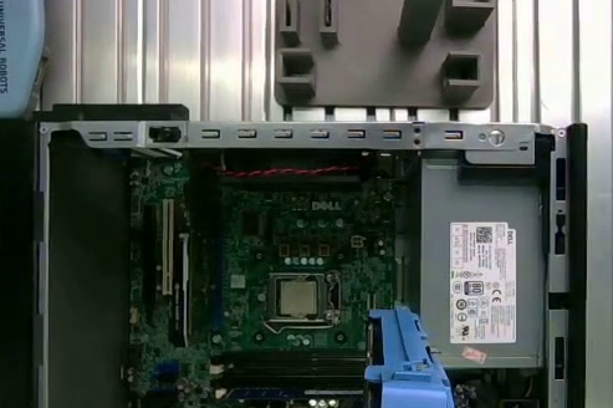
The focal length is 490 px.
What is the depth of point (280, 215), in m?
0.449
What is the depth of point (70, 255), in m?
0.331
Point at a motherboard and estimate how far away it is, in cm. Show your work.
Pixel: (264, 264)
Edges: (130, 289), (394, 292)
Size in the image = sqrt((394 - 130)^2 + (292 - 289)^2) = 264 px
Real size: about 24.1 cm
Depth = focal length * real size / size in the image = 490 * 24.1 / 264 = 44.7 cm
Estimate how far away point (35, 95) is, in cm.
44.8
